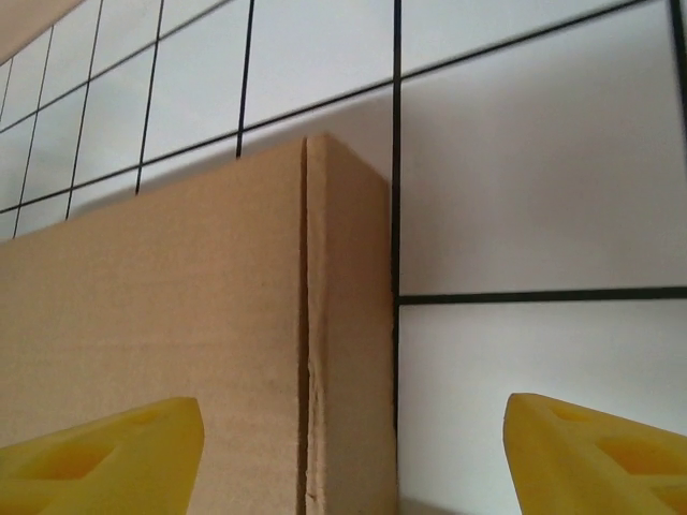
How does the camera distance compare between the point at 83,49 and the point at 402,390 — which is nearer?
the point at 402,390

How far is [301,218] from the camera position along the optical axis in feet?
0.468

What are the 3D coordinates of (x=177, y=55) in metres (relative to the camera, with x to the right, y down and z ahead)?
(-0.117, -0.146, 0.296)

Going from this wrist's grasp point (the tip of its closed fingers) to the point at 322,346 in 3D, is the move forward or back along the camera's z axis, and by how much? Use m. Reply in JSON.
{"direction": "forward", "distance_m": 0.041}

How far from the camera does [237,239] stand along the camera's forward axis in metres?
0.157

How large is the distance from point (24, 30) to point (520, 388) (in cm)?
63.2

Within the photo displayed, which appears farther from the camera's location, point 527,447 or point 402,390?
point 402,390

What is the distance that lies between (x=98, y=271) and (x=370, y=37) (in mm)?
176

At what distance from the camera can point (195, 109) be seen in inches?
10.73

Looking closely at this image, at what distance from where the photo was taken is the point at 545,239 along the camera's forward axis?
0.477 feet

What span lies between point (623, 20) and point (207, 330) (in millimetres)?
184

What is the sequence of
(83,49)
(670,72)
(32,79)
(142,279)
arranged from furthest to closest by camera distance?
(32,79) > (83,49) > (142,279) > (670,72)

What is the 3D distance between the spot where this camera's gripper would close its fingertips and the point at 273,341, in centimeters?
5.5

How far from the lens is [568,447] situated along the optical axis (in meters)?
0.067

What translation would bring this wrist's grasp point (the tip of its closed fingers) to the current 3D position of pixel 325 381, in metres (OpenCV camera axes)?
(-0.007, 0.003, 0.039)

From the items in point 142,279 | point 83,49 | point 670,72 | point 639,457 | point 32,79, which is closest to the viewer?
point 639,457

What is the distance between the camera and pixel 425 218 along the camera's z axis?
6.75 inches

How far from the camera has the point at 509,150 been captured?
0.158 meters

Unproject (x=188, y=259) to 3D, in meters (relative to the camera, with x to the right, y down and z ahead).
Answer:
(-0.063, -0.001, 0.171)

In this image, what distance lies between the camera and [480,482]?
14.3cm

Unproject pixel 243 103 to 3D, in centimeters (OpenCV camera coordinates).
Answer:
(-5.9, -9.3, 24.8)

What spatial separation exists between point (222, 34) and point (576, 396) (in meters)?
0.279

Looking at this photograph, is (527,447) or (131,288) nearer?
(527,447)

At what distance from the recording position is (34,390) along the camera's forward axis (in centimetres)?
22.5

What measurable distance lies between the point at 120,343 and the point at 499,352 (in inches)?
6.29

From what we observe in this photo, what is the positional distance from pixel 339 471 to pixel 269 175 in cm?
10.2

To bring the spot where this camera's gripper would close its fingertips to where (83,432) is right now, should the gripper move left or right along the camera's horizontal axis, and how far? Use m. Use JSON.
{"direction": "left", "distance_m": 0.048}
